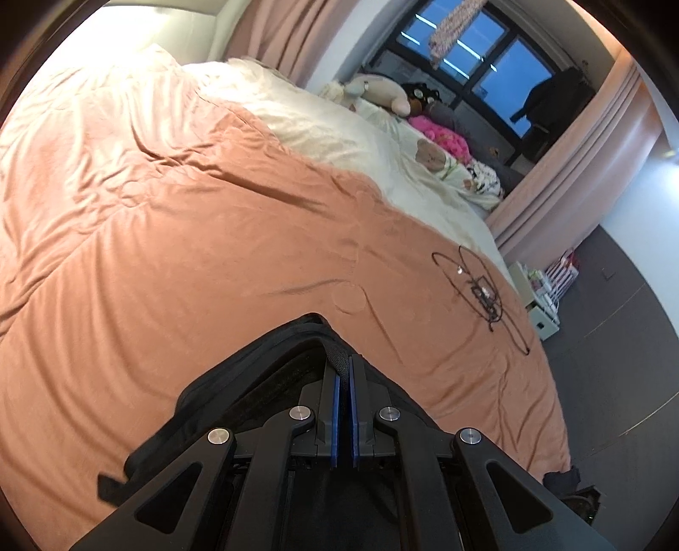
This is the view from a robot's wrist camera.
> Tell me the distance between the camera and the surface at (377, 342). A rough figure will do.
14 inches
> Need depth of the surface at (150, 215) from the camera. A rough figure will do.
11 inches
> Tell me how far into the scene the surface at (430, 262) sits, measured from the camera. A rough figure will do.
22 inches
